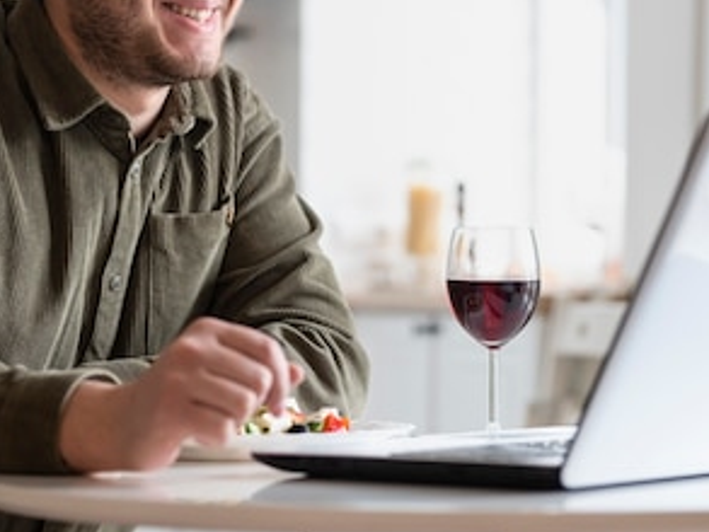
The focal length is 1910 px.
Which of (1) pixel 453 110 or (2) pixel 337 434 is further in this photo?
(1) pixel 453 110

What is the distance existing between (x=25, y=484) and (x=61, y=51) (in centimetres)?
63

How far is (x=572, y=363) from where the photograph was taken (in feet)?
11.7

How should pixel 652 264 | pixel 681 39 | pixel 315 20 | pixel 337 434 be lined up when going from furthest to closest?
1. pixel 315 20
2. pixel 681 39
3. pixel 337 434
4. pixel 652 264

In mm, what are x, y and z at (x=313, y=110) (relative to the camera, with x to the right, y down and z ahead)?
(-104, -394, 4818)

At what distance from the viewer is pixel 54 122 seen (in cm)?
171

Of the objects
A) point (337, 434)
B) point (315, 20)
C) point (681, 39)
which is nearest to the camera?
point (337, 434)

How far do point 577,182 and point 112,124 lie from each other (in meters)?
3.03

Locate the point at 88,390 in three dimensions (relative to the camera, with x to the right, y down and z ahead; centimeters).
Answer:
(-17, 8, 126)

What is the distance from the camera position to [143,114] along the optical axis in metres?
1.80

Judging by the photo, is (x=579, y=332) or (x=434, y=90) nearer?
(x=579, y=332)

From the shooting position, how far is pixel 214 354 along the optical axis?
3.92 feet

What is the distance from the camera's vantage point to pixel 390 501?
1.11m

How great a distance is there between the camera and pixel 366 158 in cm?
488

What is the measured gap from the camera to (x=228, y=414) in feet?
3.91

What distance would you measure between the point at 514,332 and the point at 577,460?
411 millimetres

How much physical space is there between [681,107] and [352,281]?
1555 millimetres

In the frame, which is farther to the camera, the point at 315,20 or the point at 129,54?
the point at 315,20

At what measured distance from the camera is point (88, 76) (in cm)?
176

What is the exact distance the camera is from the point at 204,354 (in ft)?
3.92

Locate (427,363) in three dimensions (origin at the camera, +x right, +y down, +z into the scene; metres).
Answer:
(0.16, 0.22, 4.31)

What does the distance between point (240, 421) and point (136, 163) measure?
601 mm

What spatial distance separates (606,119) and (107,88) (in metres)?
2.94
